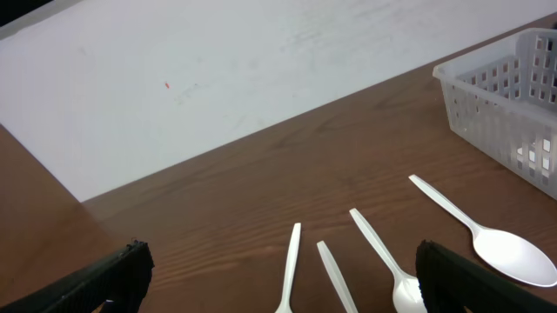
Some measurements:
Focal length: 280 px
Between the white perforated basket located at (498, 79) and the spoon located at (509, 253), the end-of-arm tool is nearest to the spoon.
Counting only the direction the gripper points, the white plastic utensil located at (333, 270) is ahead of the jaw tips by thirteen centimetres.
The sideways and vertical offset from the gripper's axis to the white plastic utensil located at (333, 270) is five centimetres right and fifteen centimetres down.
